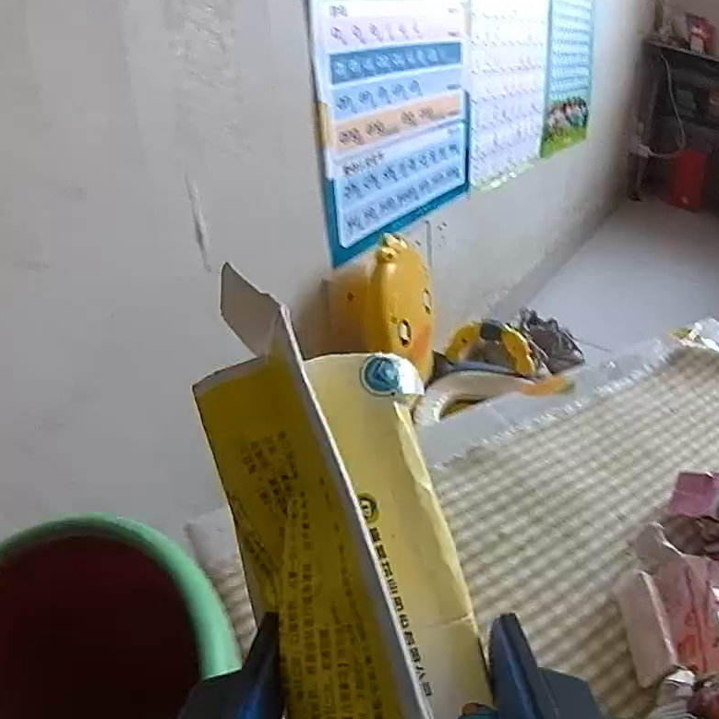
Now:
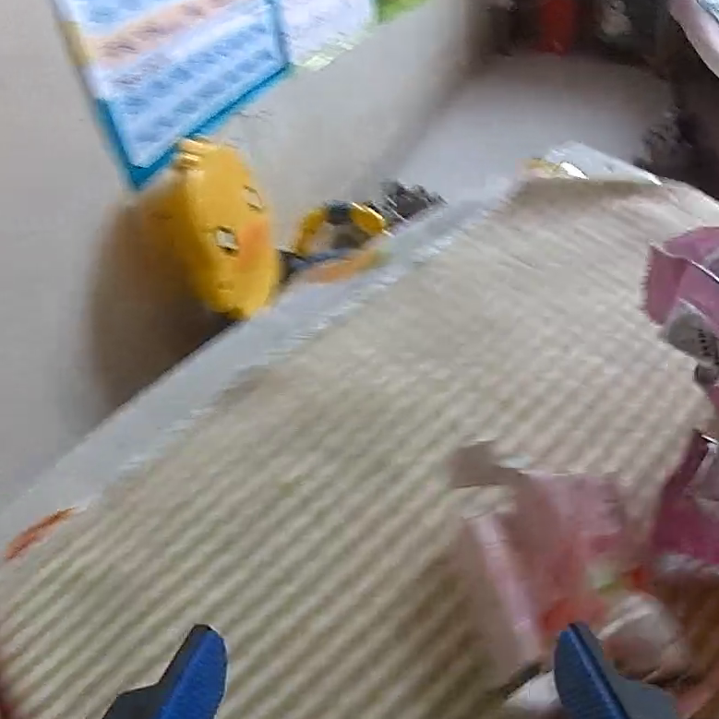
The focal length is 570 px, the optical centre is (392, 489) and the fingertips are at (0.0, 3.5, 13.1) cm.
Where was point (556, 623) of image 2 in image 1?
[686, 649]
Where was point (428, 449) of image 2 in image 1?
[604, 530]
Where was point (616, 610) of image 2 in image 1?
out of view
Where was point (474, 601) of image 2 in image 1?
[631, 631]
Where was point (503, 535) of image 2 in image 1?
[656, 590]
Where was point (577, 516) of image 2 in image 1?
[708, 583]
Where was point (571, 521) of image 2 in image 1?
[704, 585]
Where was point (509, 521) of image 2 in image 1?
[659, 582]
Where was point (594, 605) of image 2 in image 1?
[715, 635]
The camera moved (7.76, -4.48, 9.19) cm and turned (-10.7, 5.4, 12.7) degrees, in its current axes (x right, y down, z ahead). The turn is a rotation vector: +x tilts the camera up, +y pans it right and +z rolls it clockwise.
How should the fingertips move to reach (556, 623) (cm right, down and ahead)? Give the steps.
Match in image 1: (686, 649)
Lens distortion: large, but it mostly cancels out here
Corrected for the turn = (686, 649) rotated by (10.7, -5.4, -12.7) degrees = (630, 478)
Disparity in y = 478 - 623 = -145 px
Pixels from centre = 478 - 489 = -11 px
Depth = (focal length * move down - pixels from centre * move ahead) / disparity = (570 * (-4.48) - (-11) * 9.19) / (-145) = (-2553.6 - (-101.09)) / (-145) = -2452.51 / (-145) = 16.9 cm
Right of the camera: about 5.1 cm
Down from the camera: about 4.2 cm
From the fingertips = (right, down, depth) - fingertips = (5.1, 4.2, 16.9) - (0.0, 3.5, 13.1) = (5.1, 0.7, 3.8) cm
Would the fingertips close on that exact spot? no
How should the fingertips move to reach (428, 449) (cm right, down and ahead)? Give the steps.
Match in image 1: (604, 530)
Lens distortion: too large to triangulate
Depth by eye: about 24.4 cm
Right of the camera = (x - centre x) * depth / focal length = (428 - 392) * 24.4 / 570 = 1.5 cm
Down from the camera = (y - centre y) * depth / focal length = (449 - 489) * 24.4 / 570 = -1.7 cm
From the fingertips = (right, down, depth) - fingertips = (1.5, -1.7, 24.4) - (0.0, 3.5, 13.1) = (1.5, -5.2, 11.3) cm
Would the fingertips close on that exact spot? no
